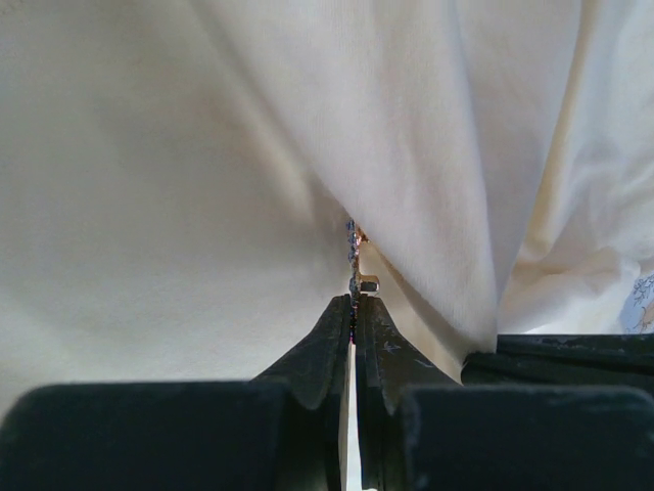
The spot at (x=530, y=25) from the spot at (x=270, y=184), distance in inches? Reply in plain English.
Around 4.2 inches, point to point.
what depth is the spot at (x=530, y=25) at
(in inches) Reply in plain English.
Close to 5.8 inches.
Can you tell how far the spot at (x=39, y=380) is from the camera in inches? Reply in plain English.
The spot at (x=39, y=380) sits about 5.4 inches away.
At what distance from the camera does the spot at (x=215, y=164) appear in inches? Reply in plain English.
I'd estimate 5.3 inches.
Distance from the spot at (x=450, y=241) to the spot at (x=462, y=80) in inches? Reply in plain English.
The distance is about 1.9 inches.
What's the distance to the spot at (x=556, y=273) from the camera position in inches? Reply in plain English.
Maybe 7.6 inches.
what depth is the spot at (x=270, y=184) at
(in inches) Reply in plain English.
Estimated at 5.6 inches.
